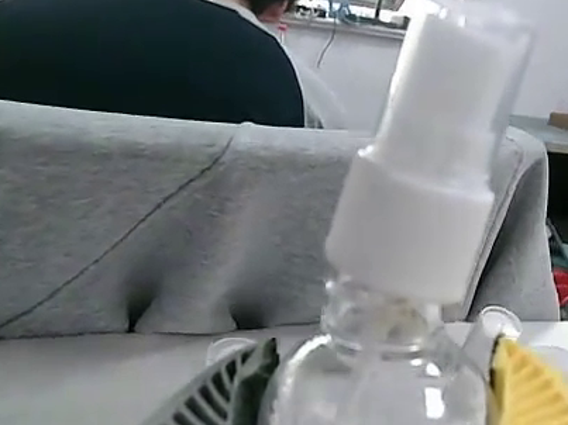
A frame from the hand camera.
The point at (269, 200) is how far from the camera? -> about 33.8 cm
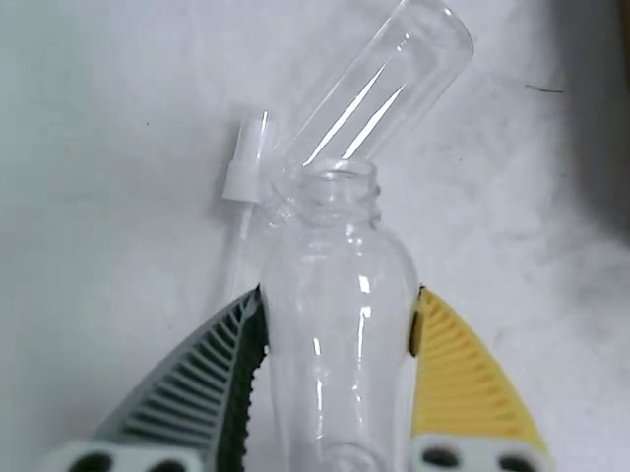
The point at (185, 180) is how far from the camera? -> about 22.6 cm
